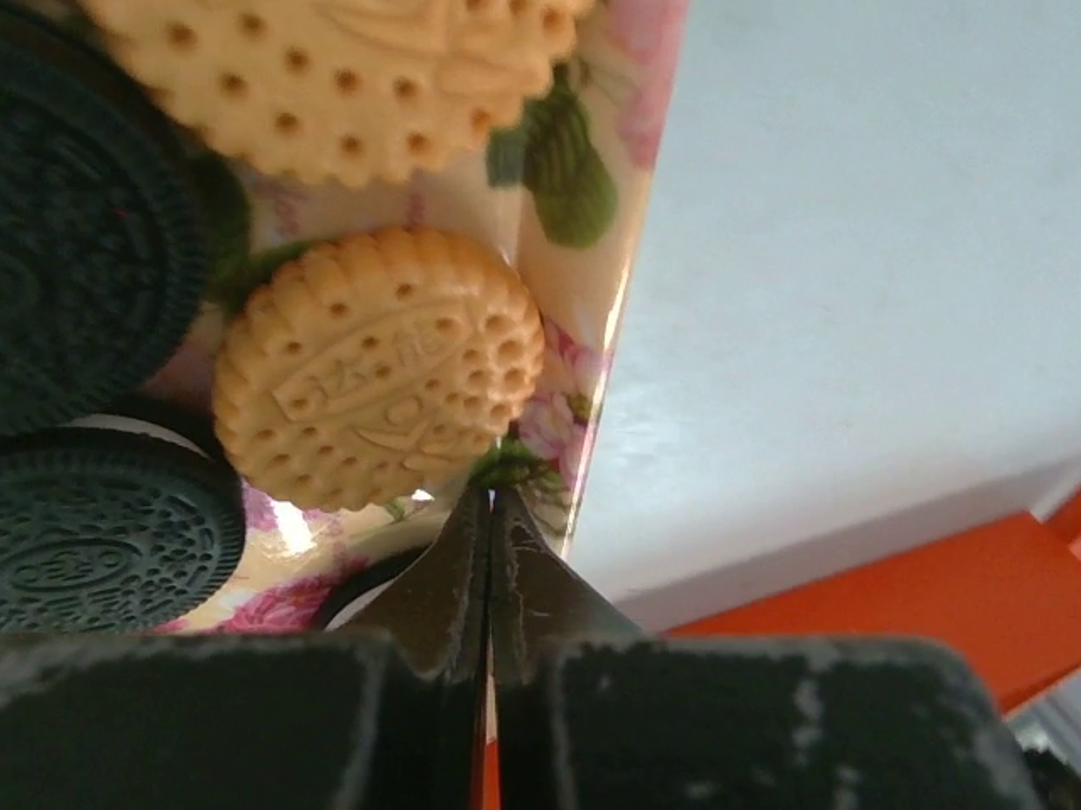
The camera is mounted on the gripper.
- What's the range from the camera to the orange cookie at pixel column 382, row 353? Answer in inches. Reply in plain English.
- In camera coordinates, the orange cookie at pixel column 382, row 353 has a depth of 4 in.
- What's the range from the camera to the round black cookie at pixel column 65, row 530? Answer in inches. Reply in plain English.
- In camera coordinates, the round black cookie at pixel column 65, row 530 has a depth of 4 in.
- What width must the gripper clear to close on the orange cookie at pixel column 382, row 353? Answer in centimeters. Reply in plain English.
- The true width of the orange cookie at pixel column 382, row 353 is 5 cm.
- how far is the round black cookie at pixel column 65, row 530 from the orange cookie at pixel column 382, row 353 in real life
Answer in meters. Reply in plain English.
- From the orange cookie at pixel column 382, row 353 to the round black cookie at pixel column 65, row 530 it is 0.05 m.
